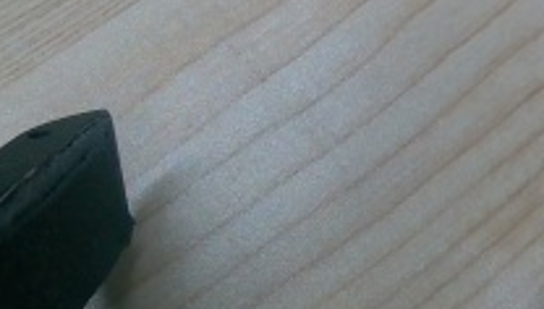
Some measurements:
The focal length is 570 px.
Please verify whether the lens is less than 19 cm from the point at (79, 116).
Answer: yes
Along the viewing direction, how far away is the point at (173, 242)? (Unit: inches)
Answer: ~3.9 in
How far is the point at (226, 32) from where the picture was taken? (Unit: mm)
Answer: ~113 mm
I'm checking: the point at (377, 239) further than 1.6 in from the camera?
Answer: yes
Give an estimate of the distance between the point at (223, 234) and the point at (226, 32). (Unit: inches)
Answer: ~1.6 in
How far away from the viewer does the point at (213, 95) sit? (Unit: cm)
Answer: ~10.8 cm
